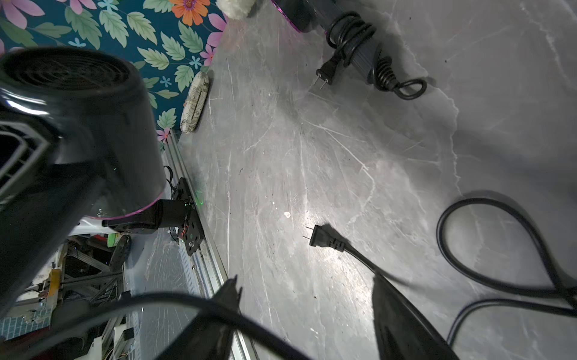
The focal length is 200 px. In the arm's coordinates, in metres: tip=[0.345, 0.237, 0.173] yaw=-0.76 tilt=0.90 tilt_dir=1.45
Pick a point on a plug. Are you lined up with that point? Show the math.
Plug: at (321, 240)
Going straight down, the gripper lands at: (298, 290)
Error right in the picture ≈ -0.085 m, after correcting for the viewing angle (in raw pixels, the point is right of the landing spot)
Error up in the picture ≈ 0.008 m
Picture right, in the arm's axes = (cos(yaw), sin(yaw)) = (cos(-0.76), sin(-0.76)) = (0.725, -0.689)
Picture up, in the arm's axes = (-sin(yaw), cos(yaw)) = (0.689, 0.725)
Move = error right · picture right + error up · picture up = -0.085 · (0.725, -0.689) + 0.008 · (0.689, 0.725) = (-0.056, 0.064) m
New position = tip + move = (0.345, 0.237) + (-0.056, 0.064) = (0.289, 0.301) m
Length of the move = √((-0.056)² + 0.064²) = 0.085 m
Lined up (within 0.02 m)? 0.085 ≥ 0.02, so no
